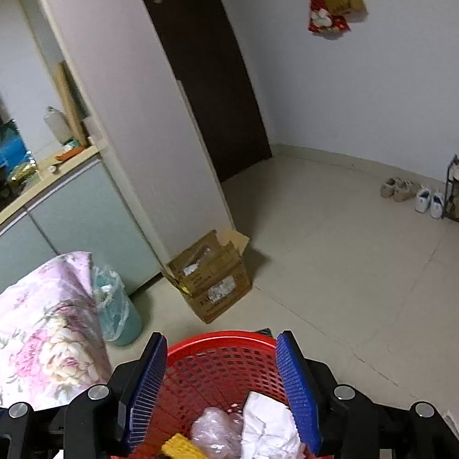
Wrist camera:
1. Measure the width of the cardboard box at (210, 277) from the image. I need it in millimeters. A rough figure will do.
306 mm
